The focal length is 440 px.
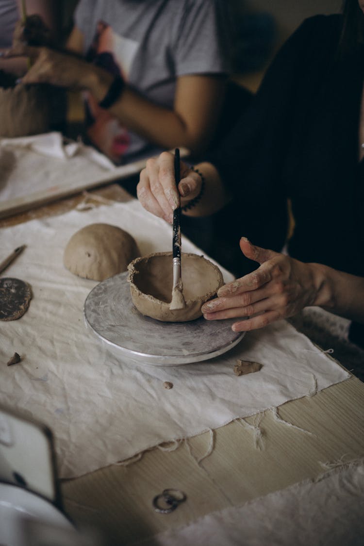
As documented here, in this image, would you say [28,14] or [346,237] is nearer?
[346,237]

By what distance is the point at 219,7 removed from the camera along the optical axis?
1.50 metres

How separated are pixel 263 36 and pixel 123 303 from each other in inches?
132

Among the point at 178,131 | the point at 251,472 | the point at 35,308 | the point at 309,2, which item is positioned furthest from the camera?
the point at 309,2

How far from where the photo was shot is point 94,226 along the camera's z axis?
101cm

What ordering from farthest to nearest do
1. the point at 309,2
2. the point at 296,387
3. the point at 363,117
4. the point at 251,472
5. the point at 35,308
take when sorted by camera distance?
the point at 309,2 → the point at 363,117 → the point at 35,308 → the point at 296,387 → the point at 251,472

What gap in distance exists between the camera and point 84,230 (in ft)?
3.30

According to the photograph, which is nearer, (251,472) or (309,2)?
(251,472)

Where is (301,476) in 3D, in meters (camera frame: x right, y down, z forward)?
(0.16, 0.27, 0.59)

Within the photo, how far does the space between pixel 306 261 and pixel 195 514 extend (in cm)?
82

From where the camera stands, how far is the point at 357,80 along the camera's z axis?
3.41ft

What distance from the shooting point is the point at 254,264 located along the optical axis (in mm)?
1338

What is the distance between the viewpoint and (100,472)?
58 centimetres

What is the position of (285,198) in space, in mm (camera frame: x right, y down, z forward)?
(310, -223, 1313)

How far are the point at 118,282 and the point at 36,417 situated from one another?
0.99ft

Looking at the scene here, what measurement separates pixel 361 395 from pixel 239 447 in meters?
0.23

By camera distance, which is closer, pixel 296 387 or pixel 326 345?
pixel 296 387

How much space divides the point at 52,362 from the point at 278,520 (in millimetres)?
428

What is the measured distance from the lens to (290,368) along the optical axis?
0.76m

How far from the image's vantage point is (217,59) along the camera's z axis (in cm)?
147

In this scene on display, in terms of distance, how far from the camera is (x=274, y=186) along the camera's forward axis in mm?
1219

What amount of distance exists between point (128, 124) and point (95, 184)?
418mm

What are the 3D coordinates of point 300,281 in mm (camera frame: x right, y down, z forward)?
(217, 16, 802)
